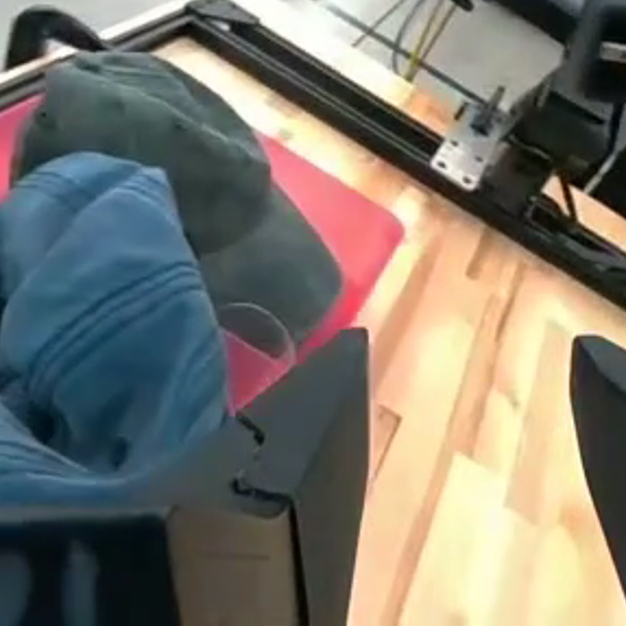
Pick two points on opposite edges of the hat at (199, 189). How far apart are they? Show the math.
Physical size: about 21.7 cm
Edge pixels: (43, 91), (339, 276)
Apparent size = sqrt((339 - 43)^2 + (276 - 91)^2) = 349 px
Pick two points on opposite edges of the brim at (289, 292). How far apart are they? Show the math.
Physical size: about 7.4 cm
Edge pixels: (239, 240), (320, 323)
Apparent size = sqrt((320 - 239)^2 + (323 - 240)^2) = 116 px
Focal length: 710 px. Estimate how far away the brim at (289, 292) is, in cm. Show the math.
Distance = focal length * physical size / apparent size = 710 * 7.4 / 116 = 45.3 cm
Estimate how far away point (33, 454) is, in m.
0.179
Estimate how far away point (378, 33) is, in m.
2.919
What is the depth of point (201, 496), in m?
0.059
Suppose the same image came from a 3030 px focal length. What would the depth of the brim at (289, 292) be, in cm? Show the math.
Distance = focal length * physical size / apparent size = 3030 * 7.4 / 116 = 193.3 cm
